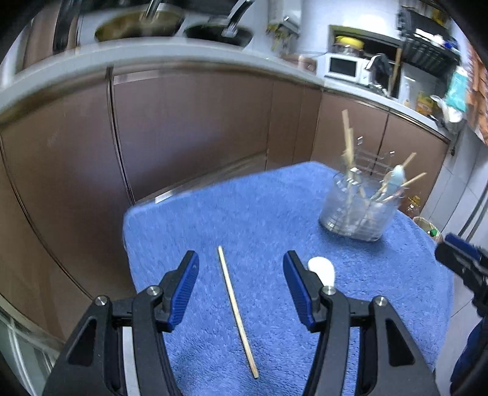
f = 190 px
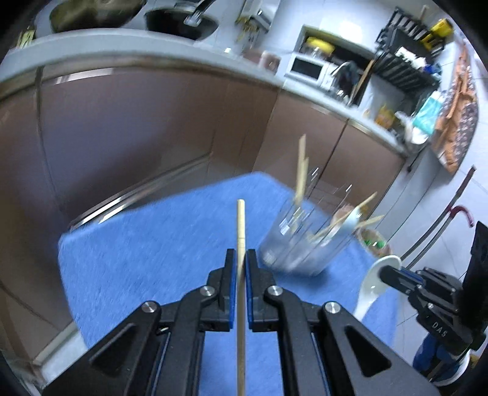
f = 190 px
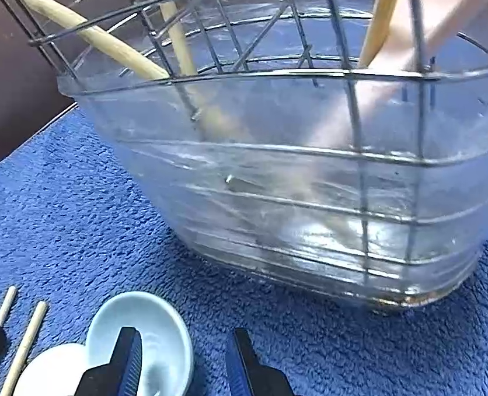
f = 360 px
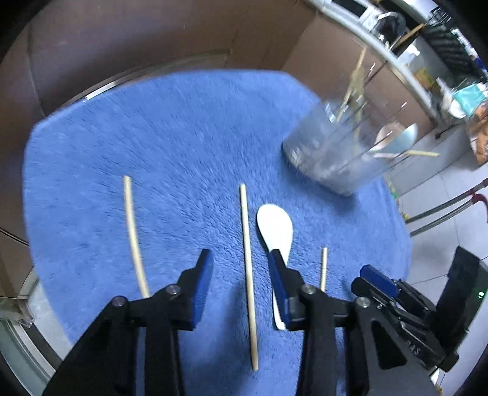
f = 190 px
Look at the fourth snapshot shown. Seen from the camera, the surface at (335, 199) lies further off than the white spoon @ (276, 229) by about 6.7 cm.
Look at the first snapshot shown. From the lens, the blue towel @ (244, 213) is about 35.0 cm away.
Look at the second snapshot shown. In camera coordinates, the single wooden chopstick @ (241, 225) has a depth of 13.4 cm.
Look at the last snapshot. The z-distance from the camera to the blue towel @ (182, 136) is 20.5 cm.
